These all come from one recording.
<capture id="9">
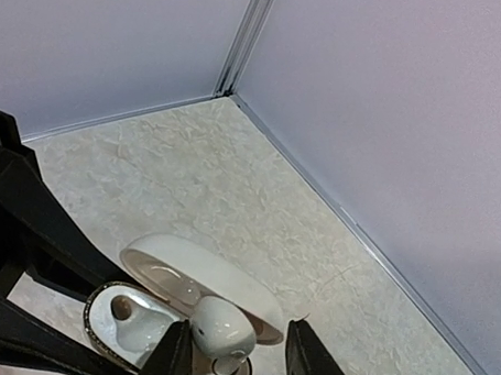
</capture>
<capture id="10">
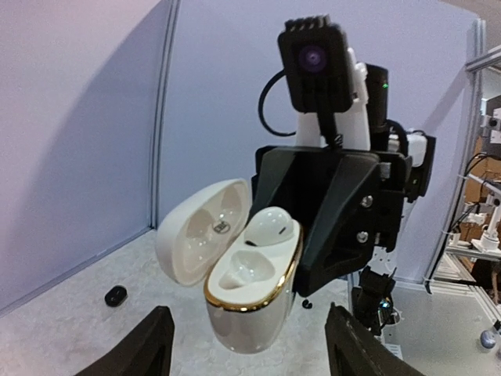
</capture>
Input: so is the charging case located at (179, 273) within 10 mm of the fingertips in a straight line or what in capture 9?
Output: no
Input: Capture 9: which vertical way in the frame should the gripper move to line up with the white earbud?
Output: up
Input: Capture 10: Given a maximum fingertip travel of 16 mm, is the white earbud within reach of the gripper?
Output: no
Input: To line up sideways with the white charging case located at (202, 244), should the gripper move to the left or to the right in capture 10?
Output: left
